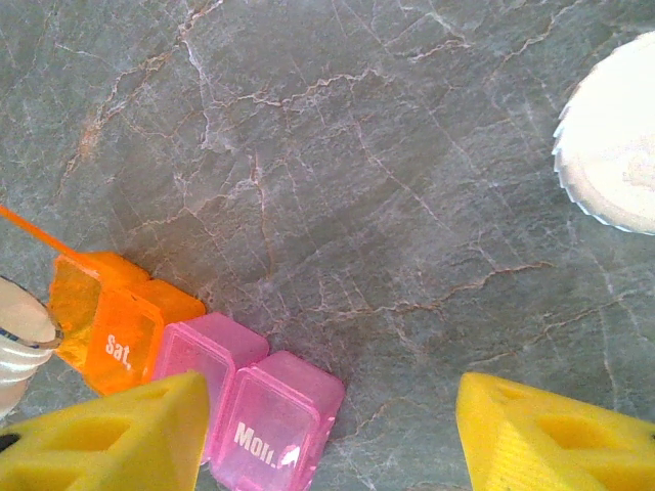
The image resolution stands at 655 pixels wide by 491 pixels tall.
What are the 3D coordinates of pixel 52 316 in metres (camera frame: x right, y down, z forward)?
(-0.088, 0.024, 0.125)

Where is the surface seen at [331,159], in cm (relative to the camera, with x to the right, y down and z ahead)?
(0.0, -2.5, 12.2)

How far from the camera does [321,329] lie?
0.127m

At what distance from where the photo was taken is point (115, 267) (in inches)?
5.81

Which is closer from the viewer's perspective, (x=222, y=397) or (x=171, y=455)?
(x=171, y=455)

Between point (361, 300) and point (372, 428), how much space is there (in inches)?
1.57

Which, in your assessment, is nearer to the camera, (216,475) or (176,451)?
(176,451)

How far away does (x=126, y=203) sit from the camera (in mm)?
159

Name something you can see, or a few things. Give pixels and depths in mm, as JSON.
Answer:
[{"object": "containers", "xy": [271, 423], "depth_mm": 111}]

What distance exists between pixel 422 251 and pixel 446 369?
0.034 m

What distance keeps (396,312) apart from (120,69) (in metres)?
0.140

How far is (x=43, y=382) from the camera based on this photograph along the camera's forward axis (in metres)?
0.189

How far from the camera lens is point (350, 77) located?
118 mm

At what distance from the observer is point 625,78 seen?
79 millimetres

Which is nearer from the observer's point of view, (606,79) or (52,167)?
(606,79)

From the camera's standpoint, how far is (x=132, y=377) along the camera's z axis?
130 mm

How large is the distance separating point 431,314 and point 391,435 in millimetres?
40

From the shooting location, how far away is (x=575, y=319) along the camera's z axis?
0.324 feet
